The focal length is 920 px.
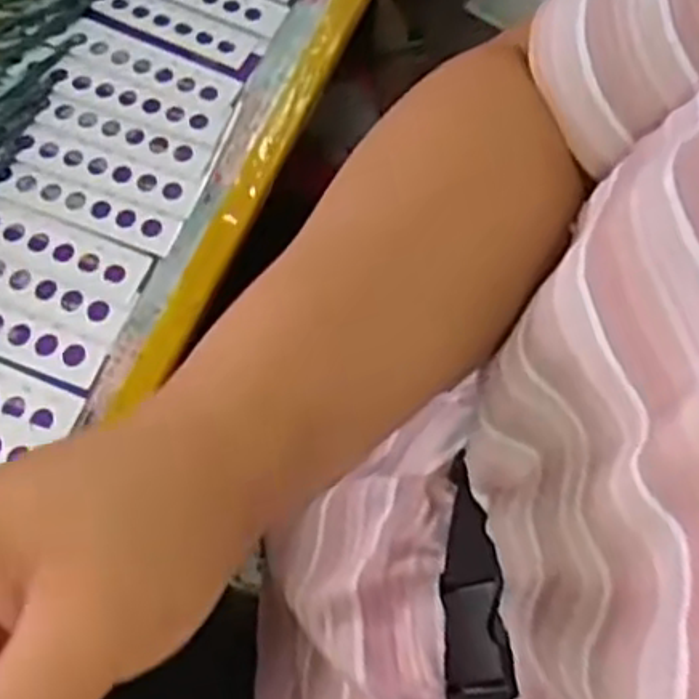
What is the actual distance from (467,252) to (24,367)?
0.673ft

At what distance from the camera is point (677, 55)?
0.949 feet

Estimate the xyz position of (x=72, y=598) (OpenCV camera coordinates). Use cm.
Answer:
(-6.1, 5.4, 19.7)

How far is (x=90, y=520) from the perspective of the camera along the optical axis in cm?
20.7

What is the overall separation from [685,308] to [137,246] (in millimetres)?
261

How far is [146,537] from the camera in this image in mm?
212

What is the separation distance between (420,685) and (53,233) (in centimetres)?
25.2

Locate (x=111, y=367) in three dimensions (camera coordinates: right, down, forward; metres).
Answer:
(-0.108, 0.008, 0.404)

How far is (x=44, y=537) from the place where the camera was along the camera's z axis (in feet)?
0.661

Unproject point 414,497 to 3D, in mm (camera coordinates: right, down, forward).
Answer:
(24, 60, 392)

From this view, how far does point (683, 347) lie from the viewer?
0.256 m

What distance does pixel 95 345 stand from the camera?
40.5cm

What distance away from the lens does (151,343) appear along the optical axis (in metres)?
0.411

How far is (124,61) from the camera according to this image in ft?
1.567

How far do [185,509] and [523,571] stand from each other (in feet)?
0.497

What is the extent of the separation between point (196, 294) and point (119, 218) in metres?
0.054

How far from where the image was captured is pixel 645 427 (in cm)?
26.4
